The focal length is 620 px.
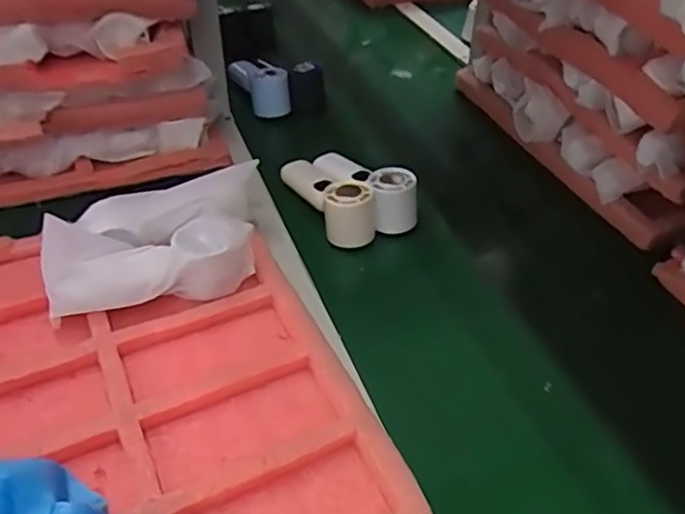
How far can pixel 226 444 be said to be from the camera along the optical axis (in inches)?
18.86

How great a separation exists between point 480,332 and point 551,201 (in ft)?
0.801

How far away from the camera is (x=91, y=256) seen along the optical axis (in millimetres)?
551

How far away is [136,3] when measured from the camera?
0.668m

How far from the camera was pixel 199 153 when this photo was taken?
77.7 centimetres

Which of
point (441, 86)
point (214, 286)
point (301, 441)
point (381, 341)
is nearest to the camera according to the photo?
point (301, 441)

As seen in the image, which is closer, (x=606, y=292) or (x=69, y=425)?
(x=69, y=425)

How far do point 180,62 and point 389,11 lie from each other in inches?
32.29

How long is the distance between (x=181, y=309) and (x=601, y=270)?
16.33 inches

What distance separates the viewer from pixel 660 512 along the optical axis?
0.640m

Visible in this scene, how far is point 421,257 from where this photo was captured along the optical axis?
69.1 cm

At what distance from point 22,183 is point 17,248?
122 mm

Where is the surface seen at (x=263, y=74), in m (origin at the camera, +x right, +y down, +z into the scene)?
(-0.116, -0.270, 0.928)

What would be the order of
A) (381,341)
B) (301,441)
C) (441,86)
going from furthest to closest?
(441,86) → (381,341) → (301,441)

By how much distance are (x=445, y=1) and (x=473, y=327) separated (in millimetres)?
992

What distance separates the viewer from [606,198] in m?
0.716

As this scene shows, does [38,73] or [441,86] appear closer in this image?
[38,73]

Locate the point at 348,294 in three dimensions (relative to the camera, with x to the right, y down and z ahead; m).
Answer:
(0.007, 0.041, 0.677)

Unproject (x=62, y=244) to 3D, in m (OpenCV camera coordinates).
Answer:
(-0.238, -0.011, 0.542)

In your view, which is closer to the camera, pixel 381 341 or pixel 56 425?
pixel 56 425

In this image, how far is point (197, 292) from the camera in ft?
1.907

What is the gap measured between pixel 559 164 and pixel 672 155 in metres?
0.174

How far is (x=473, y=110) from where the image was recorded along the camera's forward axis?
3.329 feet
